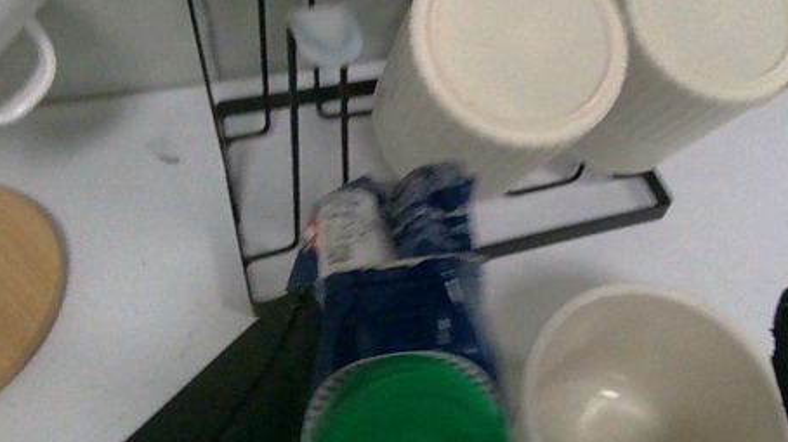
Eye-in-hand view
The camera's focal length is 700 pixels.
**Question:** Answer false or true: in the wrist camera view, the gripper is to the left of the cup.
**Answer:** true

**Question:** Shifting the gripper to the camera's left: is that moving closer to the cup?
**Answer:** no

